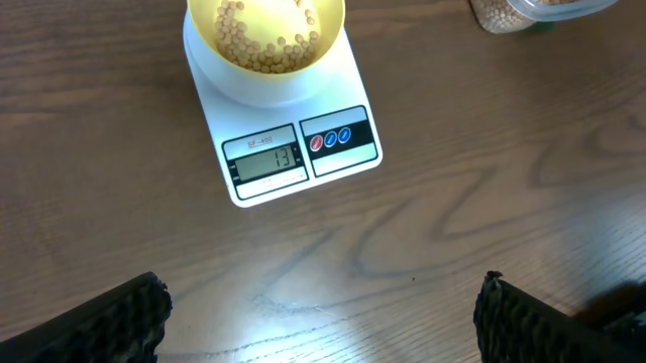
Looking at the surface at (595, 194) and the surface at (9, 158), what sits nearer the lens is the surface at (9, 158).
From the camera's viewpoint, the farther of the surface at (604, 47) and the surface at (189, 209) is the surface at (604, 47).
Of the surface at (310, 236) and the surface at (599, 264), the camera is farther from the surface at (599, 264).
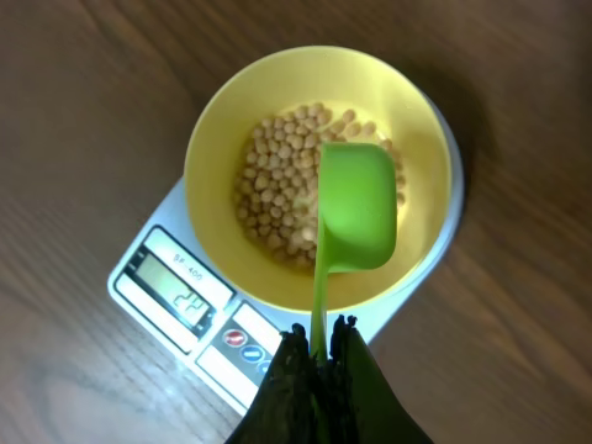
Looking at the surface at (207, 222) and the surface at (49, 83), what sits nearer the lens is the surface at (207, 222).
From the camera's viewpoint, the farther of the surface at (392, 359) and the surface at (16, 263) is the surface at (16, 263).
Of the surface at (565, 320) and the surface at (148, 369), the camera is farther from the surface at (148, 369).
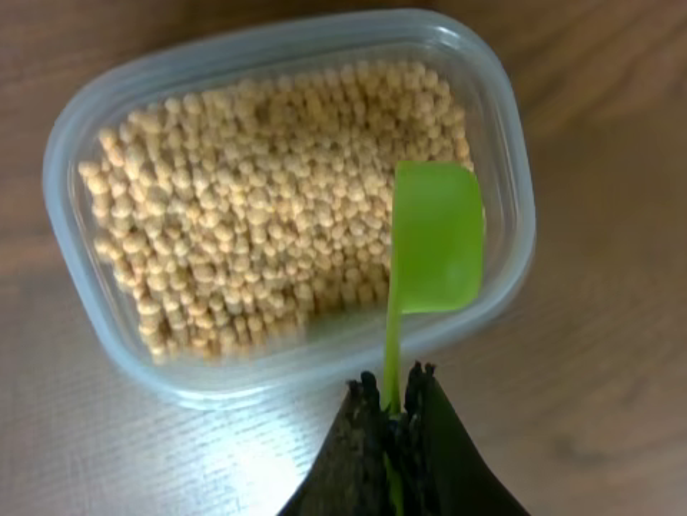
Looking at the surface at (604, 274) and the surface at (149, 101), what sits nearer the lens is the surface at (149, 101).
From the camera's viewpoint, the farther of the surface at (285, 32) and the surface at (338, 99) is the surface at (338, 99).
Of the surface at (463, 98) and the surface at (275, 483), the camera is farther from the surface at (275, 483).
